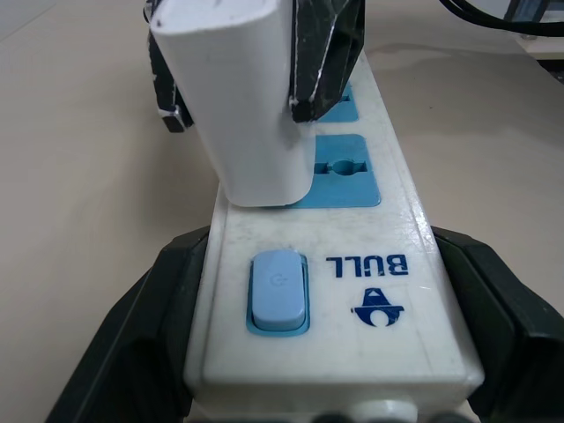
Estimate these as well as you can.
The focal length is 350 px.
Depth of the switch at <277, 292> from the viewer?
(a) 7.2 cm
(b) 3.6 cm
(a) 7.2 cm
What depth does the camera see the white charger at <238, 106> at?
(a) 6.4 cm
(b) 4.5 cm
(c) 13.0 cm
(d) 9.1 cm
(a) 6.4 cm
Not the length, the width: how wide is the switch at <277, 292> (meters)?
0.011 m.
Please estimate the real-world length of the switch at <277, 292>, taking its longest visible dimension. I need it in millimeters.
18 mm.
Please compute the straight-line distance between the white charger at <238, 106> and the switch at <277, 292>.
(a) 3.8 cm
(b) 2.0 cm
(a) 3.8 cm
